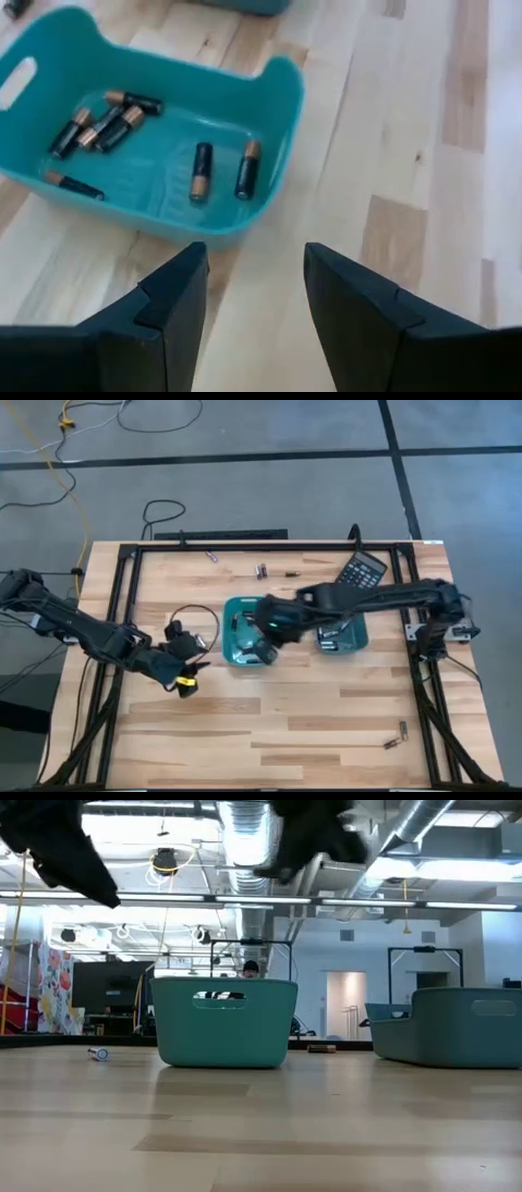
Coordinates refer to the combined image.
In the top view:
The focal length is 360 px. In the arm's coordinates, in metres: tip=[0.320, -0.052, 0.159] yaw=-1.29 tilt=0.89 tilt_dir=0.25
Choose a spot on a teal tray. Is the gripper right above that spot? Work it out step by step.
Teal tray: at (3, 136)
Spot straight below the gripper: (232, 344)
Gap right in the picture ≈ -0.166 m
Gap up in the picture ≈ 0.129 m
Picture right, in the arm's axes = (cos(yaw), sin(yaw)) = (cos(-1.29), sin(-1.29)) = (0.277, -0.961)
Picture up, in the arm's axes = (-sin(yaw), cos(yaw)) = (0.961, 0.277)
Move = gap right * picture right + gap up * picture up = -0.166 * (0.277, -0.961) + 0.129 * (0.961, 0.277) = (0.078, 0.195) m
Goal = tip + move = (0.320, -0.052) + (0.078, 0.195) = (0.398, 0.143) m
Length of the move = sqrt(0.078^2 + 0.195^2) = 0.210 m
Lined up (within 0.02 m)? 0.210 >= 0.02, so no
